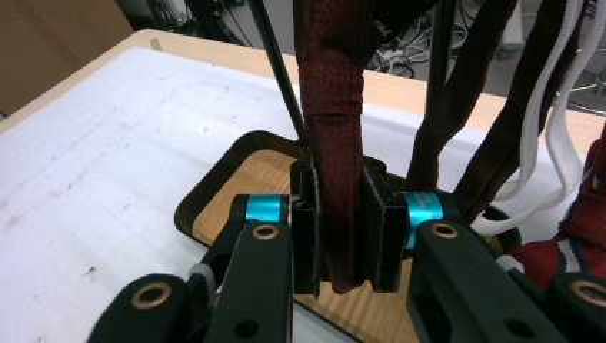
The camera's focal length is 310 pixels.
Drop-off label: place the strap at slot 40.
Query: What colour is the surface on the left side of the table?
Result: The surface is white.
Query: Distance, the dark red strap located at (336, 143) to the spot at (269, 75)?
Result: ~30.7cm
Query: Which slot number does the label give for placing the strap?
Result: The label gives slot 40.
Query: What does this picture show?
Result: A black gripper holds a dark red fabric strap above a black-rimmed tray with a wood-look base on a white-topped table.
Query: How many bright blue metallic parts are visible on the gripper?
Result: There are two bright blue metallic parts.
